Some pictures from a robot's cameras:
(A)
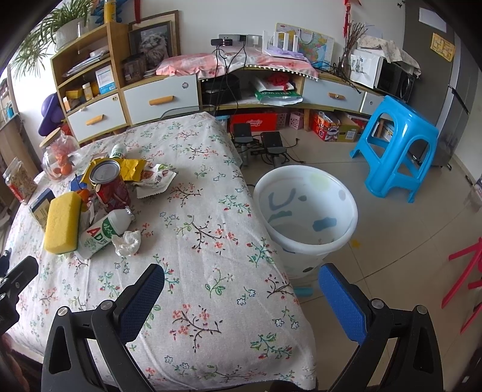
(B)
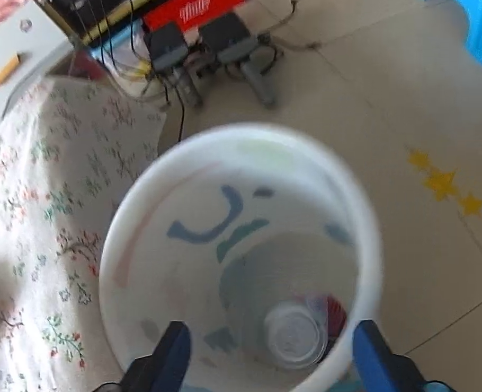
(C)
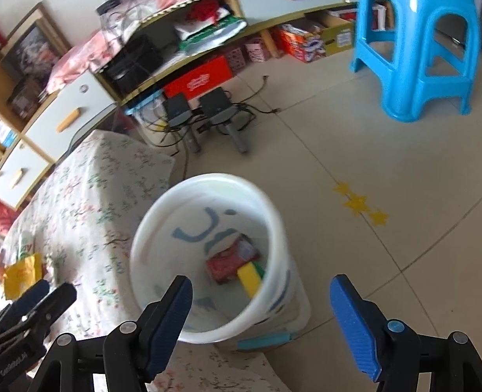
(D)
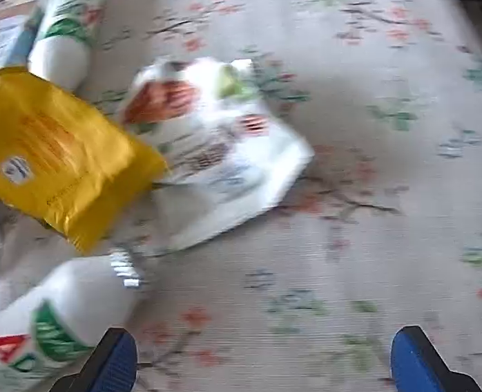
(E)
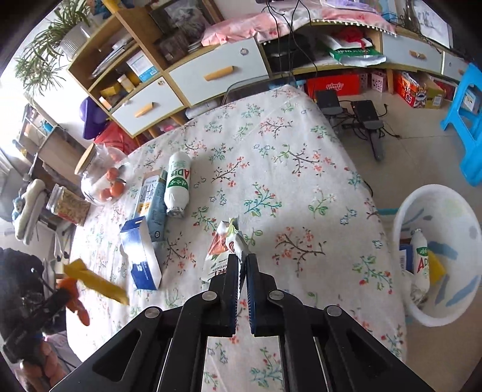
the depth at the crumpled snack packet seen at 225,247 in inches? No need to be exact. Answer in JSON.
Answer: {"result_in": 6}
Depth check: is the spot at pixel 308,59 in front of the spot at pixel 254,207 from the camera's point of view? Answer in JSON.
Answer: {"result": false}
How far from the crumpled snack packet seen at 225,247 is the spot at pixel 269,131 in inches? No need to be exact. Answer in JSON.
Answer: {"result_in": 8}
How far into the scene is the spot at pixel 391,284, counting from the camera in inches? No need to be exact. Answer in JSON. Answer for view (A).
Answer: {"result_in": 19}
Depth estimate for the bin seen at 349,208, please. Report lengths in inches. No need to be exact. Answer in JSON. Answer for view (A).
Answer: {"result_in": 12}
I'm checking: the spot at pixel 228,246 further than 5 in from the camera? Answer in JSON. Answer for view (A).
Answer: {"result": true}
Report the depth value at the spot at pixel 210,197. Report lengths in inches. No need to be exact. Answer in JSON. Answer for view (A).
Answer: {"result_in": 11}
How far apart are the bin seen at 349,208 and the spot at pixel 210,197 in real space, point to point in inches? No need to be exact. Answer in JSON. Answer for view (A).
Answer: {"result_in": 10}
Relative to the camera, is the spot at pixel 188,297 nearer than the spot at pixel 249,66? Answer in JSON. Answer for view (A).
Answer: {"result": true}
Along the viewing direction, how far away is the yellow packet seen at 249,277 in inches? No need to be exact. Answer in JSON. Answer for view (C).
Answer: {"result_in": 12}
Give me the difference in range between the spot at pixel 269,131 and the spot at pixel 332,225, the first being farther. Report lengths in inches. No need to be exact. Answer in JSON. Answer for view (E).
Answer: {"result_in": 4}
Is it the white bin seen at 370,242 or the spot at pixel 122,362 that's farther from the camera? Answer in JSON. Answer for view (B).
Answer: {"result": "spot at pixel 122,362"}
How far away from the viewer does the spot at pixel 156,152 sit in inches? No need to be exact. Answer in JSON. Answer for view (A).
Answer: {"result_in": 14}
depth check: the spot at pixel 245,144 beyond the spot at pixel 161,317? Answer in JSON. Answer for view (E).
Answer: {"result": true}
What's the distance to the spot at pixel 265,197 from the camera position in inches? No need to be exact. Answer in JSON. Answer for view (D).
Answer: {"result_in": 7}
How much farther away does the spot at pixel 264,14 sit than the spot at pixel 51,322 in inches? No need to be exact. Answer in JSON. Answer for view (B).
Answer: {"result_in": 23}
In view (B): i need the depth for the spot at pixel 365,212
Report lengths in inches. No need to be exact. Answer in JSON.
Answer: {"result_in": 6}
